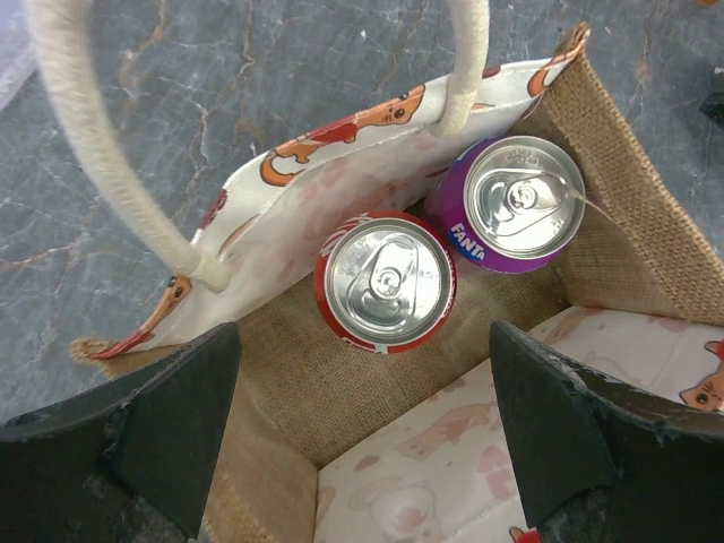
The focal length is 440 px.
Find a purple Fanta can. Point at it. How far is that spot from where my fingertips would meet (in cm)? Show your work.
Where the fingertips would meet: at (361, 327), depth ≈ 14.9 cm
Purple Fanta can: at (509, 206), depth ≈ 19.2 cm
Forward = object depth − fingertip depth = 19.2 − 14.9 = 4.3 cm
Right of the fingertips ≈ 6.4 cm
Down from the fingertips ≈ -4.7 cm
Distance = √(forward² + right² + down²) = √(4.3² + 6.4² + (-4.7)²) = 9.0 cm
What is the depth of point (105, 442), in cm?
7.3
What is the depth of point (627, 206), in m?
0.17
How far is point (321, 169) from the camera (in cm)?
18.2
